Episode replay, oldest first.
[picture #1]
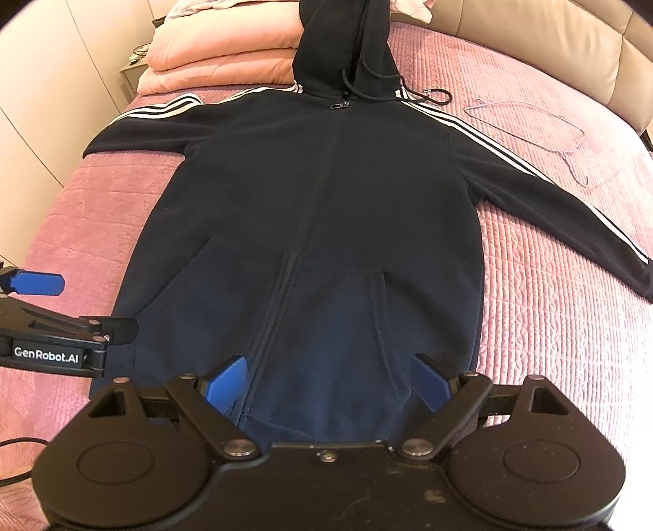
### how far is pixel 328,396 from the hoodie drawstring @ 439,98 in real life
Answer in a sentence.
The real-world distance between the hoodie drawstring @ 439,98 and pixel 328,396 is approximately 62.2 cm.

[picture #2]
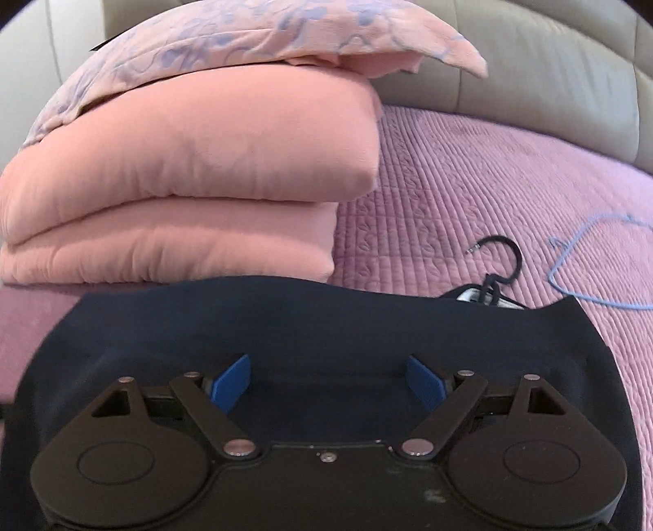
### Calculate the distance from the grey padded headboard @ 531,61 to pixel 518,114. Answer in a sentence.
The real-world distance between the grey padded headboard @ 531,61 and pixel 518,114 is approximately 14.1 cm.

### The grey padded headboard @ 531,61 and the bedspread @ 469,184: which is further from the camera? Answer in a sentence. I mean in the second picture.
Of the grey padded headboard @ 531,61 and the bedspread @ 469,184, the one sitting further away is the grey padded headboard.

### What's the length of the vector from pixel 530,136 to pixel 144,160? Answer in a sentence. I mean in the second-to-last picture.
Pixel 144,160 lies at a distance from pixel 530,136 of about 81.3 cm.

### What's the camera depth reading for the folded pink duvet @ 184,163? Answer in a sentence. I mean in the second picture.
Along the camera's viewing axis, the folded pink duvet @ 184,163 is 18.1 cm out.

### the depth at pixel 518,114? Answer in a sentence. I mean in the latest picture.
The z-distance from the camera to pixel 518,114 is 52.0 cm.

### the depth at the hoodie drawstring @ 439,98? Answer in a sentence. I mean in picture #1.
Looking through the camera, the hoodie drawstring @ 439,98 is about 54.6 cm away.

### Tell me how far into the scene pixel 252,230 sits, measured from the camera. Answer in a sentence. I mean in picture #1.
Along the camera's viewing axis, pixel 252,230 is 38.2 cm out.

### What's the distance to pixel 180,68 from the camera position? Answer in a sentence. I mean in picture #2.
Seen from the camera, pixel 180,68 lies at a depth of 19.5 cm.

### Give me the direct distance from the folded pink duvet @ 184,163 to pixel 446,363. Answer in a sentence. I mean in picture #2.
Measured point to point, the folded pink duvet @ 184,163 and pixel 446,363 are 20.6 cm apart.

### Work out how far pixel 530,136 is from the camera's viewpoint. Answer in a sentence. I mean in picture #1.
The depth of pixel 530,136 is 50.8 cm.

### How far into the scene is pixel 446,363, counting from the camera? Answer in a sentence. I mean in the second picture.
The distance between the lens and pixel 446,363 is 13.8 cm.

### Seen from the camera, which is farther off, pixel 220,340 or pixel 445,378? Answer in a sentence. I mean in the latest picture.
Depth comparison of pixel 220,340 and pixel 445,378: the farther is pixel 220,340.

